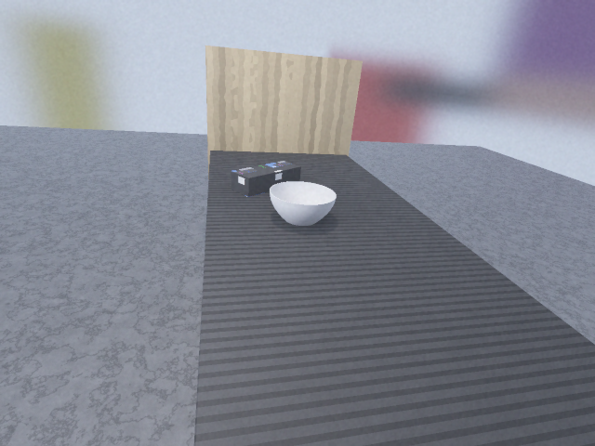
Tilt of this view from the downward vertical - 65 deg
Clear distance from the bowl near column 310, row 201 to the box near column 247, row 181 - 0.12 meters
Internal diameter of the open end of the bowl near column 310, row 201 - 0.17 meters
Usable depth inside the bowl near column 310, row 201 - 0.07 meters
